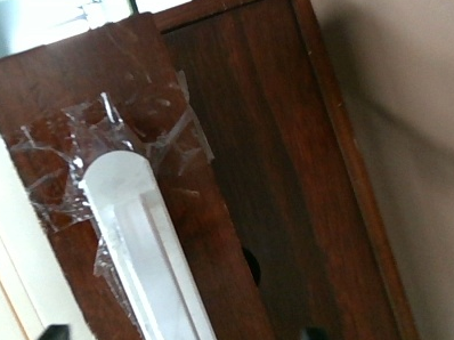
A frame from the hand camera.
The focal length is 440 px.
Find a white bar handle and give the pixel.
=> (160, 282)
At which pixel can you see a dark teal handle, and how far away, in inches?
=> I'd need a view that shows the dark teal handle, and this one doesn't.
